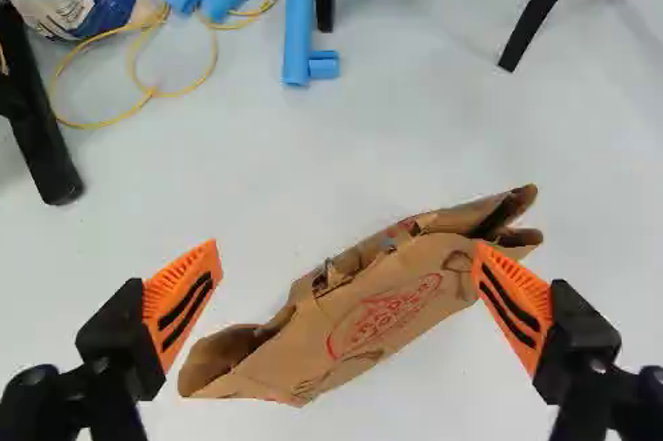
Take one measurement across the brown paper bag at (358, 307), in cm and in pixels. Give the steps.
Real span ≈ 36.7 cm
Edges: (214, 397), (532, 199)
Span in pixels = √((532 - 214)² + (397 - 199)²) = 375 px
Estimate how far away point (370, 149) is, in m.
0.68
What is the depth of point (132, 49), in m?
0.74
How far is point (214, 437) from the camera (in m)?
0.55
